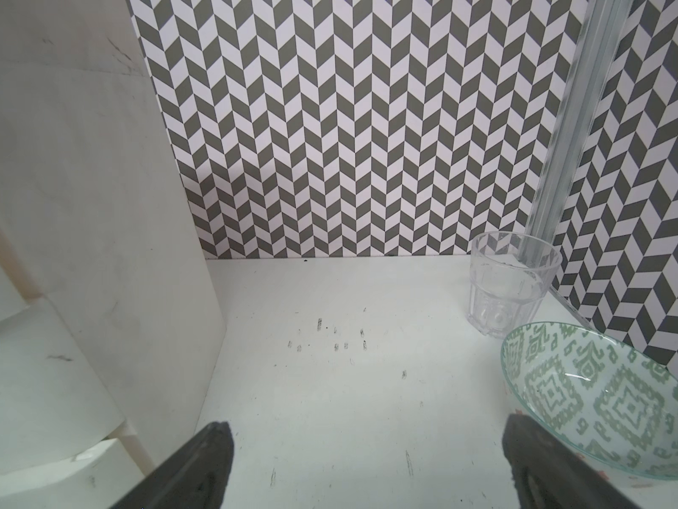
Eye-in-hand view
depth at the spot at (607, 72): 36 cm.
deeper object, the spot at (441, 228) vs the spot at (174, 243): The spot at (441, 228).
real distance the spot at (578, 223) to the spot at (132, 125): 52 cm.
sensor-to-spot at (578, 223) distance: 41 cm.
viewer distance to the spot at (132, 125): 18 cm.
measured depth of the spot at (631, 367): 21 cm.
depth at the spot at (55, 472): 13 cm.
